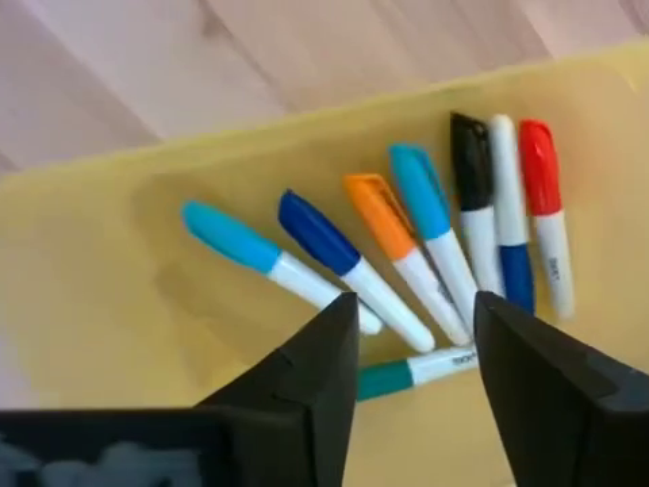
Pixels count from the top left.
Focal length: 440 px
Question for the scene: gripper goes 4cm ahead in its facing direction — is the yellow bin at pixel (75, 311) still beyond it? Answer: yep
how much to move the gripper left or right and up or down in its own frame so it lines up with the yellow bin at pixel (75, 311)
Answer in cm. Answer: left: 13.5cm / down: 3.2cm
